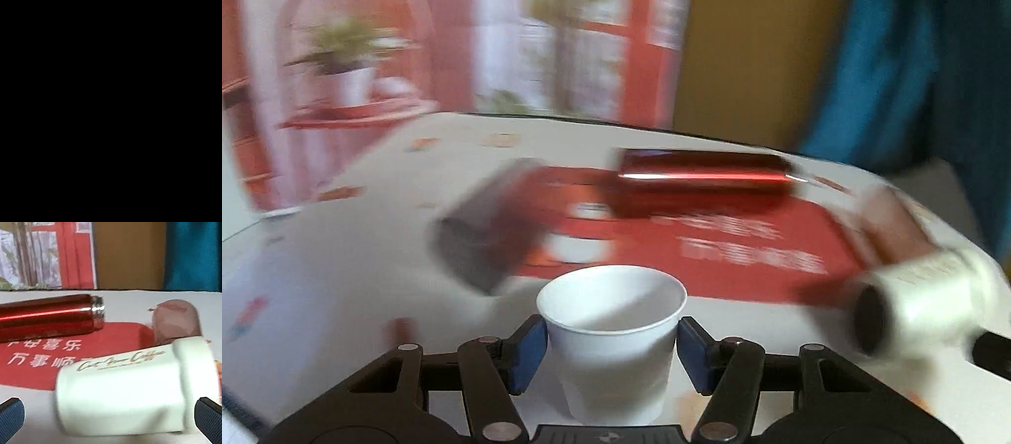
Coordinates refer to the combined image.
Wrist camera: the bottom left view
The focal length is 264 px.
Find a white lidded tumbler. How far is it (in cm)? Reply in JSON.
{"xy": [132, 394], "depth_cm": 20.7}
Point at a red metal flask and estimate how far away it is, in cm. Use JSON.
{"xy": [41, 322], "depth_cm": 39.4}
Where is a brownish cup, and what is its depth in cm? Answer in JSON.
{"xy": [176, 324], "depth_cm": 32.4}
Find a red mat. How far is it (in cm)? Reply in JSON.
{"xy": [37, 370], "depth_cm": 34.7}
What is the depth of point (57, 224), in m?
0.730
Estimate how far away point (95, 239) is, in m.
0.745
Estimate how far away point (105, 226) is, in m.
0.688
